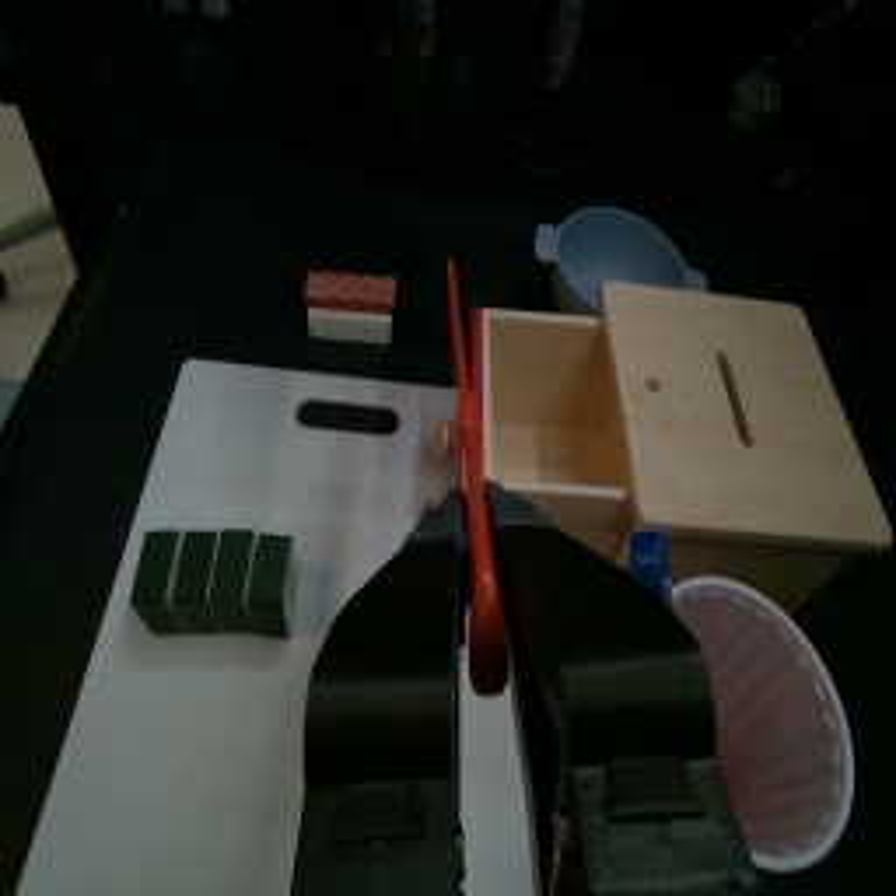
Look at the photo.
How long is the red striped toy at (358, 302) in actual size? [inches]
2.7 inches
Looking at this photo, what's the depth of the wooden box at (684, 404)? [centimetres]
31.2 centimetres
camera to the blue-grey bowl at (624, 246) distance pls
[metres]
0.506 metres
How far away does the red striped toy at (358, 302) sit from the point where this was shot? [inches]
17.7 inches
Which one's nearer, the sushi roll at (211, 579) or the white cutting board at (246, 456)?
the sushi roll
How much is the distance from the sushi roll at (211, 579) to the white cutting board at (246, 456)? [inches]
3.9 inches
